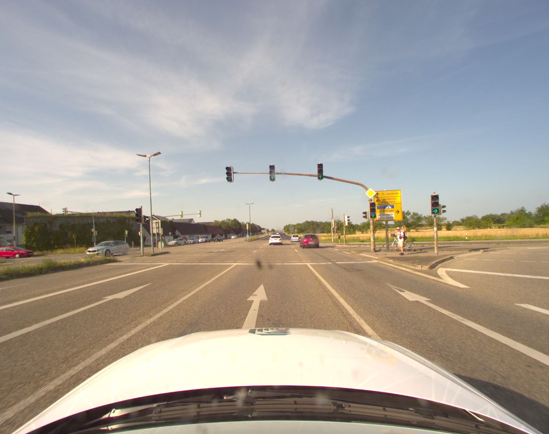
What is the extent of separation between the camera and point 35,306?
526 centimetres

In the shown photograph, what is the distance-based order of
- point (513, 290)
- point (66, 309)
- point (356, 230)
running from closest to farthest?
point (66, 309) → point (513, 290) → point (356, 230)

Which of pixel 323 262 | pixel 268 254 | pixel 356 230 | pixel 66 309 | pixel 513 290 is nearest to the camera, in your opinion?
pixel 66 309

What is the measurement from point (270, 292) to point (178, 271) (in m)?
5.81

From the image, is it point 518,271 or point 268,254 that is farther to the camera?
point 268,254

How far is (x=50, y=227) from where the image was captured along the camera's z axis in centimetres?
4190

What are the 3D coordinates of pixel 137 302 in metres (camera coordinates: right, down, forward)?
(-3.22, 1.97, 5.63)

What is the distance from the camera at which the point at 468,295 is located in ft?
20.4

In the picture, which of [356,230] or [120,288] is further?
[356,230]

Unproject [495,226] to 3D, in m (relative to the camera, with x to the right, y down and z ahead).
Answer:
(59.20, 2.64, 69.43)

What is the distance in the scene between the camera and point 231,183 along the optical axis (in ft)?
63.2

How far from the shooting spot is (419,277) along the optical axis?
859cm

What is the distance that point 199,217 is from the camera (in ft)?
141

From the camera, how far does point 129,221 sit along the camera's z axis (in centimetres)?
5266

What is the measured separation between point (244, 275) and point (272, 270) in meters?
1.60

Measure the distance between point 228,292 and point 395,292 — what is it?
4.42 m

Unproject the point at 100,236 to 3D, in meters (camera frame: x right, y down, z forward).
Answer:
(-33.21, 3.69, 46.19)

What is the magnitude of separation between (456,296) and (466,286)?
4.34ft

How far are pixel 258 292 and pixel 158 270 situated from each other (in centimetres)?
653

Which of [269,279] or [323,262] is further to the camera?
[323,262]

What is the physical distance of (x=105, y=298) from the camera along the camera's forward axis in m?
6.01

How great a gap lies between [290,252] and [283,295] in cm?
1482

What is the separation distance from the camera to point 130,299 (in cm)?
585
